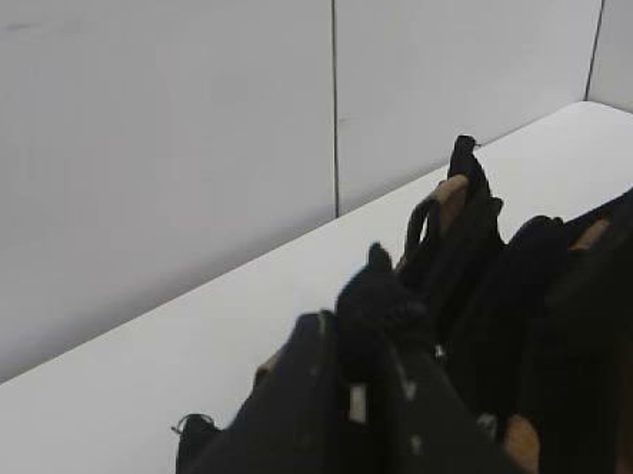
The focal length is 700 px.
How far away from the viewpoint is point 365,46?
23.13 inches

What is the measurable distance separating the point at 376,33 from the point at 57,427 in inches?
15.12

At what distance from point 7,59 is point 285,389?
1.255 ft

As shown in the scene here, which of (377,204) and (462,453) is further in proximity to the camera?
(377,204)

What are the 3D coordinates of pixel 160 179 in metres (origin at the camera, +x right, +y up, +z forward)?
(-0.113, 0.042, 0.515)

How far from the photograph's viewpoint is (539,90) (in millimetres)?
791

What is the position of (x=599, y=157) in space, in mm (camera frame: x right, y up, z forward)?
(290, 81, 712)

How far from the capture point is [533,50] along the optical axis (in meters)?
0.750

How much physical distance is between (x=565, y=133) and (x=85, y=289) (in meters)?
0.524

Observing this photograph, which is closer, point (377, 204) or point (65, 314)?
point (65, 314)

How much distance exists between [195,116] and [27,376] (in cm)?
20.9

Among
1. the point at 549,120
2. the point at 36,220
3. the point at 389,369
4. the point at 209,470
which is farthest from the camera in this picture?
the point at 549,120

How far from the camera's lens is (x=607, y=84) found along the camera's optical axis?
2.749ft

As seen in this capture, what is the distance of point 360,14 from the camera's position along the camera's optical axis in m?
0.569

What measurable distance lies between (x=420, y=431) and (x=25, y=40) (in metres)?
0.400

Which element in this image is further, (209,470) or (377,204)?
(377,204)

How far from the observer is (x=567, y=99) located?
84.0 centimetres

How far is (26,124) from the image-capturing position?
0.435 meters

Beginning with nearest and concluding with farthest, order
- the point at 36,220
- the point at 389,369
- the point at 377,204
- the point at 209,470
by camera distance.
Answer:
the point at 209,470
the point at 389,369
the point at 36,220
the point at 377,204

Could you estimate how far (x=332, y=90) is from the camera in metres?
0.586

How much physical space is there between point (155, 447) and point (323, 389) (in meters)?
0.373

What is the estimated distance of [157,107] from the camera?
48.7 centimetres

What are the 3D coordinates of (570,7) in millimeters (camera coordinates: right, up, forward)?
(283, 255, 760)
